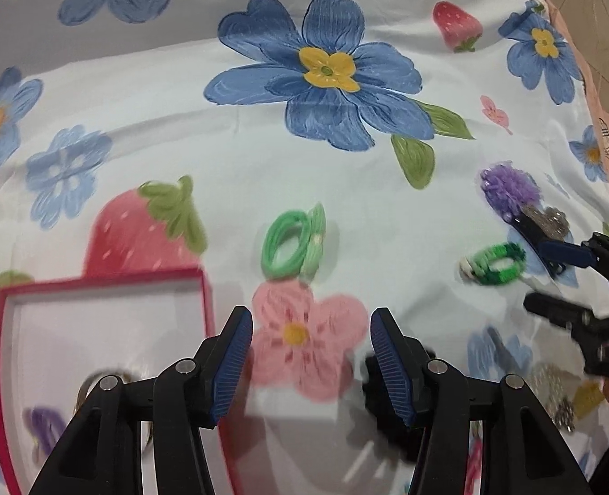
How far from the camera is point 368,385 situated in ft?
0.499

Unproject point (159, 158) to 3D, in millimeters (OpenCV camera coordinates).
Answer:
(-120, -73, 198)

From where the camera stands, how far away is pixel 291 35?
269 mm

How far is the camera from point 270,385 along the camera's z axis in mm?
148

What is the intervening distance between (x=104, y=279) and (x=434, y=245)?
0.796ft

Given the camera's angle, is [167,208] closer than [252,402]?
No

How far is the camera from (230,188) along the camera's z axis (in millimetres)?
198

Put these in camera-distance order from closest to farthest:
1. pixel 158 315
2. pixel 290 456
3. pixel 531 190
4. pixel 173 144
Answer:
1. pixel 290 456
2. pixel 158 315
3. pixel 173 144
4. pixel 531 190

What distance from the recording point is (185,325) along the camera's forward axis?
15.9 cm

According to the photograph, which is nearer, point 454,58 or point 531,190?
point 531,190

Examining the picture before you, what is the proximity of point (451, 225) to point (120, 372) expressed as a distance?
0.281m

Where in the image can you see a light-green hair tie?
(295,242)

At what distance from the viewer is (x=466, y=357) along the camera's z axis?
0.165 metres

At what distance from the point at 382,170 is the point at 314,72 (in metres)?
0.160

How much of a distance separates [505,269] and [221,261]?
233 millimetres

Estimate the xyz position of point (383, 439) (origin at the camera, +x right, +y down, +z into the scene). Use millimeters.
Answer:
(48, 120, 137)

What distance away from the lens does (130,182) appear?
18.8cm

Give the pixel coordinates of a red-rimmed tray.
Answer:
(103, 283)

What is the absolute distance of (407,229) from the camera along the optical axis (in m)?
0.207
